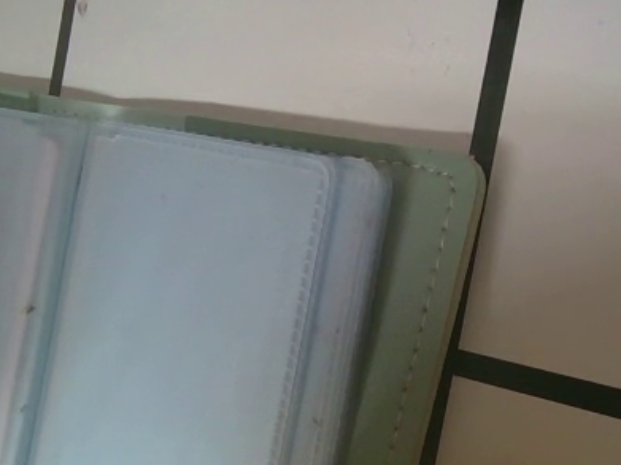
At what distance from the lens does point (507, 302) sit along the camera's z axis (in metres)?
0.088

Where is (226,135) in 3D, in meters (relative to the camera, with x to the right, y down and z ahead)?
(-0.015, -0.018, 0.118)

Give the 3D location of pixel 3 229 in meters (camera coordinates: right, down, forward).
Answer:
(-0.062, 0.000, 0.133)

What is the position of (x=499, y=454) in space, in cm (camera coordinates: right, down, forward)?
(2.7, 3.2, 8.6)

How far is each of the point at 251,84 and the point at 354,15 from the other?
0.075 ft

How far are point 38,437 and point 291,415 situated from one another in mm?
59

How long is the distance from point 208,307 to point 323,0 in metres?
0.056

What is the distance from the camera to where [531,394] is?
0.279 feet

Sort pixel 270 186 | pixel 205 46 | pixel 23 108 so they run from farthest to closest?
1. pixel 23 108
2. pixel 205 46
3. pixel 270 186

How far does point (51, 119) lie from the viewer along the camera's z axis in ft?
0.431

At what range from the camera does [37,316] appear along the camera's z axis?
0.417 ft

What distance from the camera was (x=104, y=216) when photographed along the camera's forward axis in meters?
0.122

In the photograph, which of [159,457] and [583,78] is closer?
[583,78]

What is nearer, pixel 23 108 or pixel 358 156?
pixel 358 156

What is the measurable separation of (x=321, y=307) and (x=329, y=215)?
14 mm

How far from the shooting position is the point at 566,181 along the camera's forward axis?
0.086m

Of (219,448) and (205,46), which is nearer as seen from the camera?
(219,448)

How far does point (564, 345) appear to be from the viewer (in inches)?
3.28

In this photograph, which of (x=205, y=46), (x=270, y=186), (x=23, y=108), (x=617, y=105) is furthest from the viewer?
(x=23, y=108)

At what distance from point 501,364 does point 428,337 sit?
0.037 feet

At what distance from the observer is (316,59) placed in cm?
11.0

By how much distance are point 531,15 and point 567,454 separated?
0.207 feet

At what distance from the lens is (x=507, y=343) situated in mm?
88
